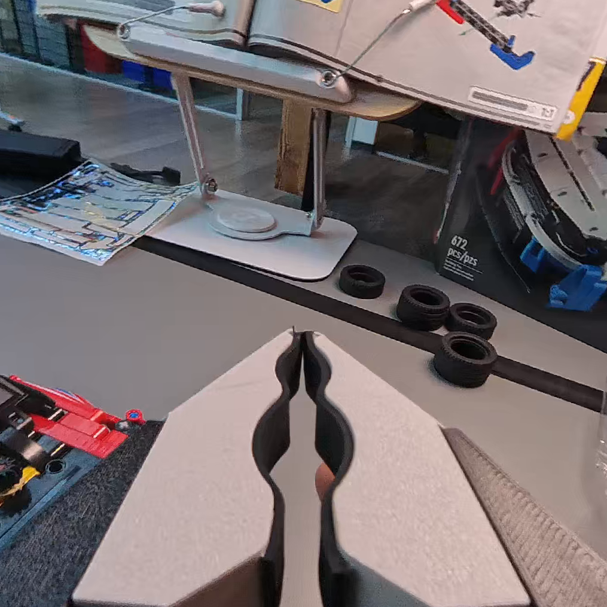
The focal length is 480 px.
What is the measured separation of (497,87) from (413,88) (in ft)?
0.196

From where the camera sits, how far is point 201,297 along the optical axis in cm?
41.3

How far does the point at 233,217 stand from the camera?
54.4 centimetres

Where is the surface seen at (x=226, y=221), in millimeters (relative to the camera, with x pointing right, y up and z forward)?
(-82, 82, 532)

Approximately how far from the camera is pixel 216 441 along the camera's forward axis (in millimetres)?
88

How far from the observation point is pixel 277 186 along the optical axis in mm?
2813

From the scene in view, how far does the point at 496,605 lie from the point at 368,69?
1.291 ft

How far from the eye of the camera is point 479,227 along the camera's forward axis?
472mm

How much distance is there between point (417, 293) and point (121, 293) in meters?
0.253

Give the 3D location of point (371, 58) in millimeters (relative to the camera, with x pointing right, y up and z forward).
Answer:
(51, 176, 390)

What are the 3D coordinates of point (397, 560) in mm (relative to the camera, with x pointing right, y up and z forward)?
(14, -37, 65)

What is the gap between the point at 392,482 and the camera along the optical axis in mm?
79

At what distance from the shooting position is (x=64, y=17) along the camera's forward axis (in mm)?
494

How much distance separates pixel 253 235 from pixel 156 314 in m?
0.171

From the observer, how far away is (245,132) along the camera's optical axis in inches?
152.23

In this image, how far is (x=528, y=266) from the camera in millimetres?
450
